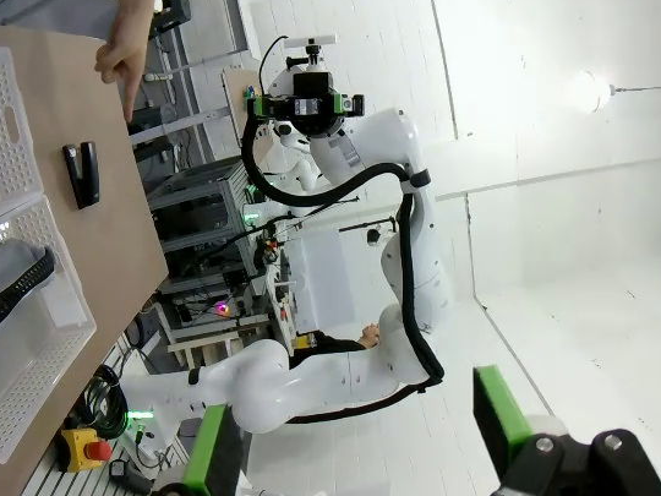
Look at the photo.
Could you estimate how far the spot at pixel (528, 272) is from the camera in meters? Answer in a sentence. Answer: The distance from the camera to the spot at pixel (528, 272) is 4.00 m.
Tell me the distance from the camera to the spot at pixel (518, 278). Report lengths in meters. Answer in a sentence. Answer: The spot at pixel (518, 278) lies at roughly 4.02 m from the camera.
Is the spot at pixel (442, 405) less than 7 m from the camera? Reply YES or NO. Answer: YES
